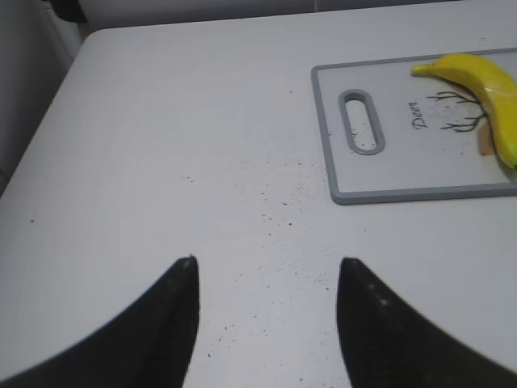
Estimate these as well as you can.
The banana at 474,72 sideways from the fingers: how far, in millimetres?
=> Laterally, the banana at 474,72 lies away from the gripper tips by 237 millimetres to the right.
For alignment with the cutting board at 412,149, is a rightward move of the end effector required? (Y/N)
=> Y
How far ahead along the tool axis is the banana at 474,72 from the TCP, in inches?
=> Ignoring sideways offset, the banana at 474,72 is ahead of the fingertips along the approach axis by 14.5 inches.
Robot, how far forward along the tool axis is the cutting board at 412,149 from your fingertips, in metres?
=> Ignoring sideways offset, the cutting board at 412,149 is ahead of the fingertips along the approach axis by 0.314 metres.
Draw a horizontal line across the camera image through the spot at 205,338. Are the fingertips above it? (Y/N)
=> Y.
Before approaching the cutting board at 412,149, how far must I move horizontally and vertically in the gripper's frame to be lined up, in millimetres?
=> To line the gripper up with the cutting board at 412,149 in its own frame, it should move 159 millimetres to the right and 44 millimetres down.
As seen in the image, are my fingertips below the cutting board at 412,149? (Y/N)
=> Y.
